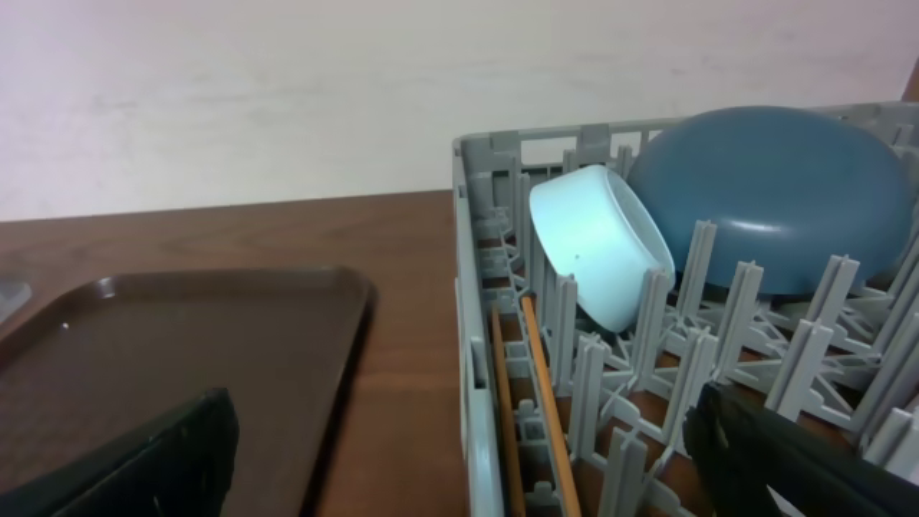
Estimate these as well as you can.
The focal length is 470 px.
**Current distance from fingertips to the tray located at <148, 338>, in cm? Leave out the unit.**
40.0

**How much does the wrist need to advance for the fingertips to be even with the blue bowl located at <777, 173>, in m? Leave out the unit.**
0.262

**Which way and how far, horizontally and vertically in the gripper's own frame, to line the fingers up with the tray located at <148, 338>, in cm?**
26.4 left; 15.7 down

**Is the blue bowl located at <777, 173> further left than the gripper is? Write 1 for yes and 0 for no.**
0

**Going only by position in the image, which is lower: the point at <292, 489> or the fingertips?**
the point at <292, 489>

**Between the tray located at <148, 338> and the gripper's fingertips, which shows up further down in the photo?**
the gripper's fingertips

